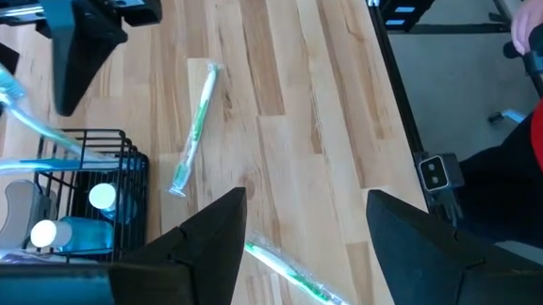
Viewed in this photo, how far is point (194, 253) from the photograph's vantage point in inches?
2.48

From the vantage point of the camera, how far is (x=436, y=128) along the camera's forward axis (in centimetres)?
152.2

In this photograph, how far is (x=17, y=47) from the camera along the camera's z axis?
0.416 metres

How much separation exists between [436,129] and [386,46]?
3.926 ft

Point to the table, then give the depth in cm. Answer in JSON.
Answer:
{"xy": [304, 203], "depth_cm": 40.3}

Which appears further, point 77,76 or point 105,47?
point 105,47

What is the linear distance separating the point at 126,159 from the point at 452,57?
74.89 inches

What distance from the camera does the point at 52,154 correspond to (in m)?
0.373

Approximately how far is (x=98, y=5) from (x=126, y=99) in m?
0.220

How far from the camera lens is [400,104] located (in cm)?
47.9

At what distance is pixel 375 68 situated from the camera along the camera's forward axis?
49.4 centimetres

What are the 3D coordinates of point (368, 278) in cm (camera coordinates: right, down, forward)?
(12.3, 16.0, 38.3)

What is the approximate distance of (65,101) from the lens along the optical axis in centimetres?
20.7

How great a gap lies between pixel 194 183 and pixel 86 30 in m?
0.214

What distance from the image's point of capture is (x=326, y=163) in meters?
0.426

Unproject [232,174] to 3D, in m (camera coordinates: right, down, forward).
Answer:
(-0.051, 0.029, 0.402)

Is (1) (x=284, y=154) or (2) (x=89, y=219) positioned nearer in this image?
(2) (x=89, y=219)
